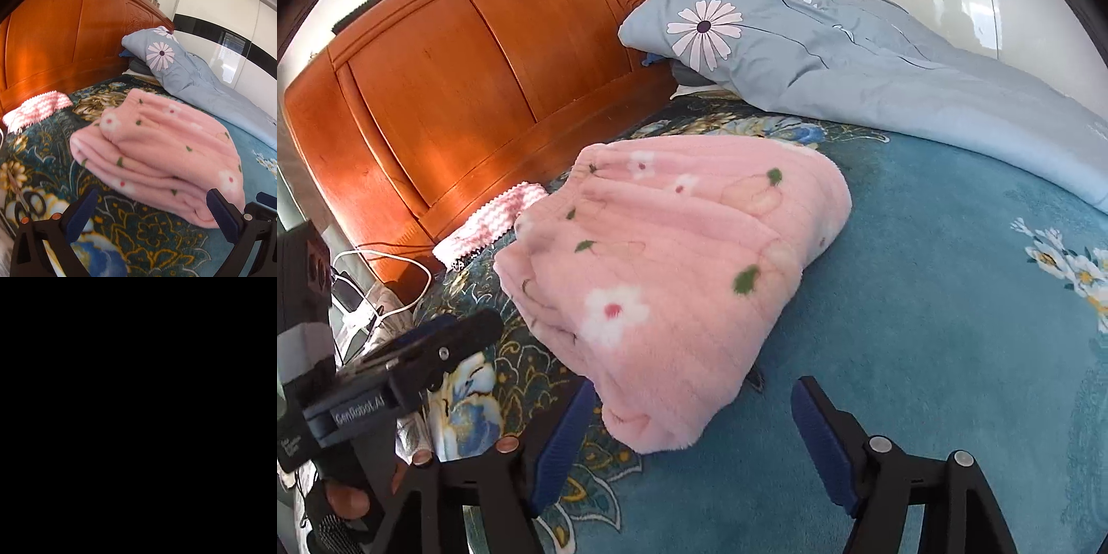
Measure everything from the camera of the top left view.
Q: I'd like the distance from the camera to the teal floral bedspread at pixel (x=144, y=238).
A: The camera is 13.6 centimetres from the teal floral bedspread at pixel (x=144, y=238).
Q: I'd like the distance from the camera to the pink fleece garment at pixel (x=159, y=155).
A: The camera is 16.3 centimetres from the pink fleece garment at pixel (x=159, y=155).
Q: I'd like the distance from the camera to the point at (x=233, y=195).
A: The camera is 12.2 centimetres from the point at (x=233, y=195).
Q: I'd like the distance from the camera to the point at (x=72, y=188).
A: The camera is 17.5 centimetres from the point at (x=72, y=188).
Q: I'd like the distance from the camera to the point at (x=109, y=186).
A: The camera is 19.1 centimetres from the point at (x=109, y=186).
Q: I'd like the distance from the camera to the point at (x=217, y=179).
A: The camera is 13.3 centimetres from the point at (x=217, y=179).
